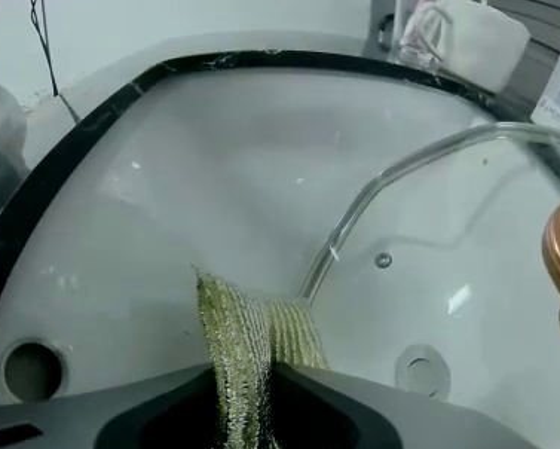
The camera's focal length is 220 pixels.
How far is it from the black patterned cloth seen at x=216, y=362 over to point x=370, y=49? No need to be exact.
I can't spot any black patterned cloth.
